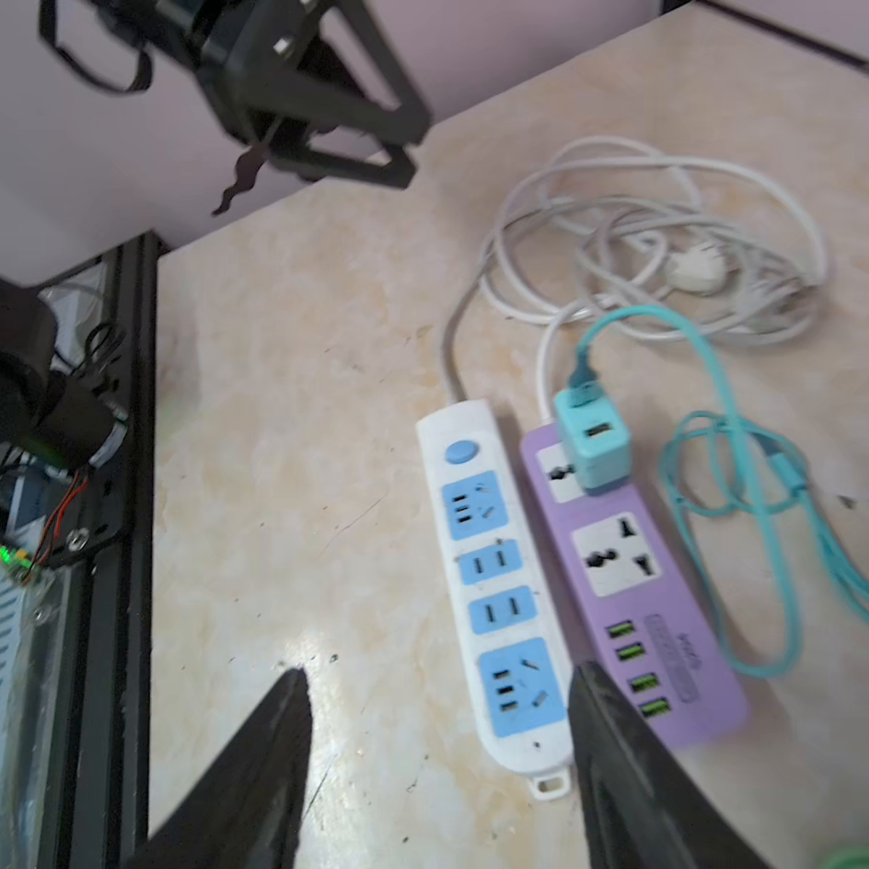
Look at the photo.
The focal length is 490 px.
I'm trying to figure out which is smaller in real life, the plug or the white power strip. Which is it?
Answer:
the plug
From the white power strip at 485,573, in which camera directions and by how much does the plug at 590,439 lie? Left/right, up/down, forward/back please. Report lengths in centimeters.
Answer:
4.8 cm right, 6.8 cm up and 2.5 cm back
